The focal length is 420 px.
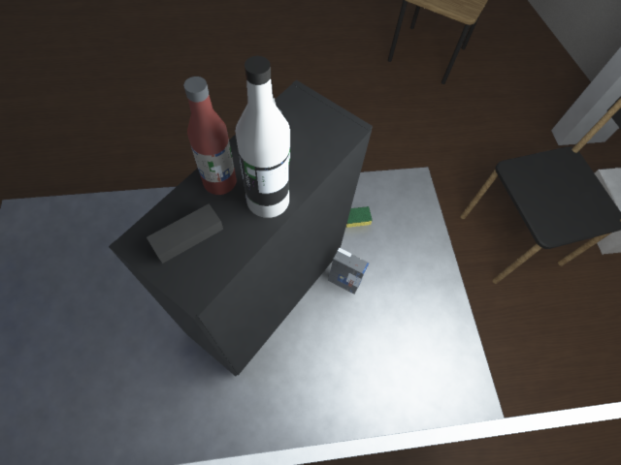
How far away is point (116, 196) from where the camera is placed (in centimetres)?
144.8

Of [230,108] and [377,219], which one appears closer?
[377,219]

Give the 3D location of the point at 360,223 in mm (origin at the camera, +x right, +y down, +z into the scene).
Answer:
(167, -31, 1421)

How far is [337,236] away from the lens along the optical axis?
1204mm

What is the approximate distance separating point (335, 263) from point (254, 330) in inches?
12.11

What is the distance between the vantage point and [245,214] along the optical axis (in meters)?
0.75

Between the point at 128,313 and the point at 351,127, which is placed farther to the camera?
the point at 128,313

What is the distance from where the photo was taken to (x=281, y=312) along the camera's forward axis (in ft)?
3.89

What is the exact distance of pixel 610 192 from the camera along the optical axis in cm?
212.9

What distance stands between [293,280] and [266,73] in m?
0.65

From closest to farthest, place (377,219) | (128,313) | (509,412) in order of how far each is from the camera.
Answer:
(128,313), (377,219), (509,412)

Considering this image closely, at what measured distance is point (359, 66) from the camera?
108.90 inches

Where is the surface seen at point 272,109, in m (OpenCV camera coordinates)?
(-0.050, -0.160, 0.552)

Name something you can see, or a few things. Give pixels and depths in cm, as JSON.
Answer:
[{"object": "sponge", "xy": [359, 217], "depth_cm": 142.0}, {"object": "bottle", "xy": [263, 144], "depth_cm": 57.5}, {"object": "box", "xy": [347, 270], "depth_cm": 120.6}]

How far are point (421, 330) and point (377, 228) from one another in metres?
0.36

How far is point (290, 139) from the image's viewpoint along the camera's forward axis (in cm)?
82.9

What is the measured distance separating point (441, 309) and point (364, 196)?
46.2cm

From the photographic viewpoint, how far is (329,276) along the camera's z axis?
131.1cm
